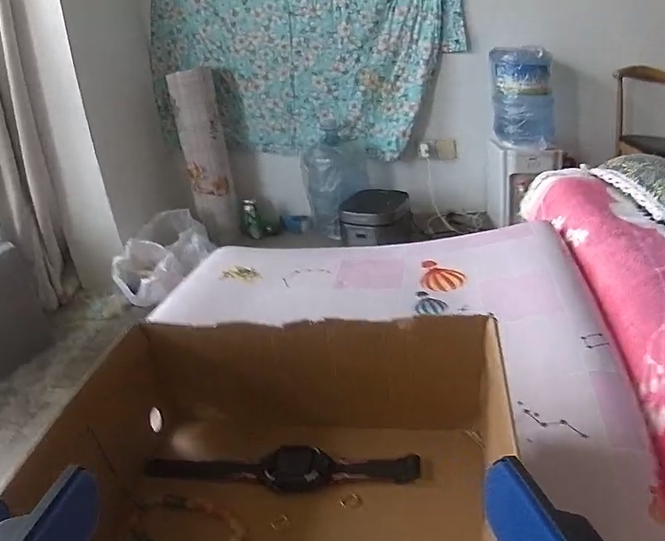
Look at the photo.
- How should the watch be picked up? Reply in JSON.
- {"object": "watch", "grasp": "grip gently by the strap or the sides of the case", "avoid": "pressing on the watch face"}
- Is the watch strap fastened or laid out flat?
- The watch strap is unfastened and laid out flat.
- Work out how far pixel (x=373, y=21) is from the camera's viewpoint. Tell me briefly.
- About 1.84 meters from the camera.
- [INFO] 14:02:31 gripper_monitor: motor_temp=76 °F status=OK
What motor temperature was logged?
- The logged motor temperature was 76 °F.
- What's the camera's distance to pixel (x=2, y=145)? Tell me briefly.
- Maybe 1.49 meters.
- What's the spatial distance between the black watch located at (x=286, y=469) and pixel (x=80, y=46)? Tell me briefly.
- Estimated: 1.75 meters.
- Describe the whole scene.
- An open cardboard box holding a black watch, a beaded bracelet and two small gold-coloured pieces sits in front of a pale patterned surface. Behind it are a pink blanket, large water bottles, a rolled-up mat and a floral cloth on the wall. Blue gripper tips show at the bottom edge.
